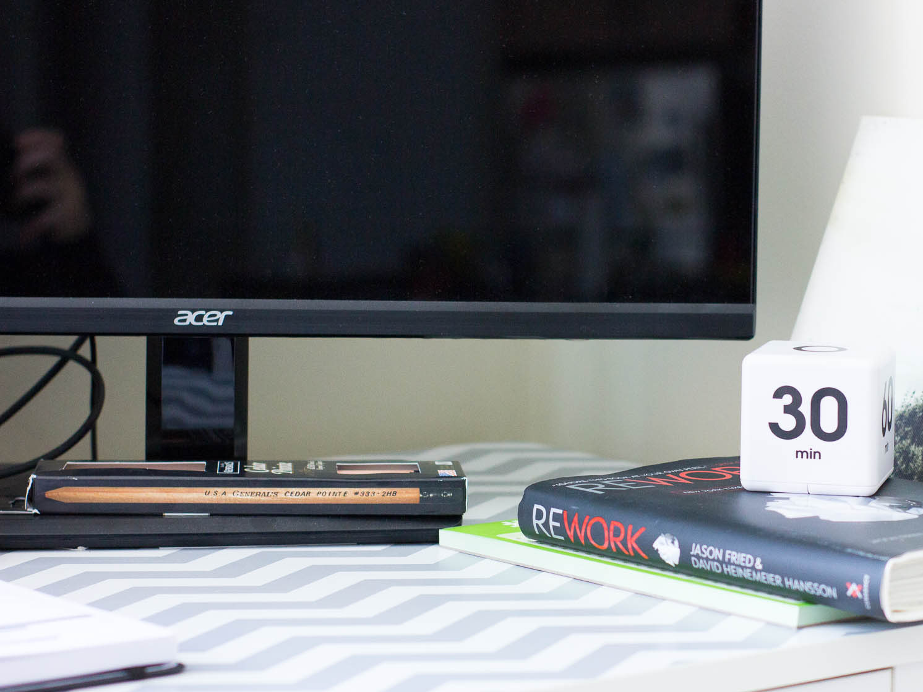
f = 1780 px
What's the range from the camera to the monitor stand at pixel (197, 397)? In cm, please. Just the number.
94.1
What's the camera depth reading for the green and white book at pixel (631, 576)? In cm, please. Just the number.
77.8
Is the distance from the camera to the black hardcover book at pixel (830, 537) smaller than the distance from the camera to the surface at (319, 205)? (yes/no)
yes
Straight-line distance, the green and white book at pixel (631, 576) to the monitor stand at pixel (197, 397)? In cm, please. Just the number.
29.0
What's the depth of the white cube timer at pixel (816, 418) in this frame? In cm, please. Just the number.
80.8
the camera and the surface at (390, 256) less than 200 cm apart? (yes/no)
yes
